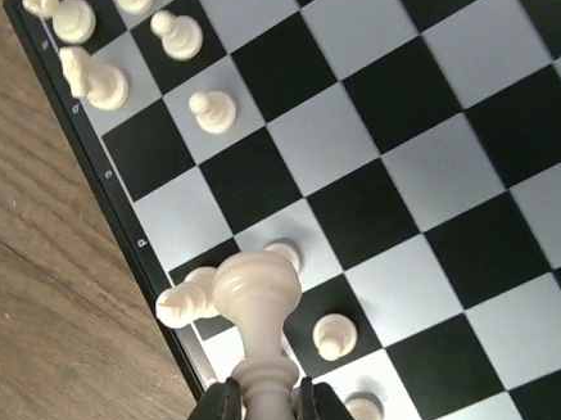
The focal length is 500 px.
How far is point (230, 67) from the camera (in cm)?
19.4
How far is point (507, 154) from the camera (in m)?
0.173
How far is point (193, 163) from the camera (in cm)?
19.9
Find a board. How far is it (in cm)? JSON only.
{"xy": [449, 89], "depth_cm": 17.6}
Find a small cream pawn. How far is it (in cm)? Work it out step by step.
Location: (179, 32)
Opposite edges: (162, 42), (195, 21)
Size in the image = √((195 - 162)² + (42 - 21)²) = 39 px
Physical size ≈ 1.5 cm
Distance from the camera = focal length · physical size / size in the image = 500 · 1.5 / 39 = 19.2 cm
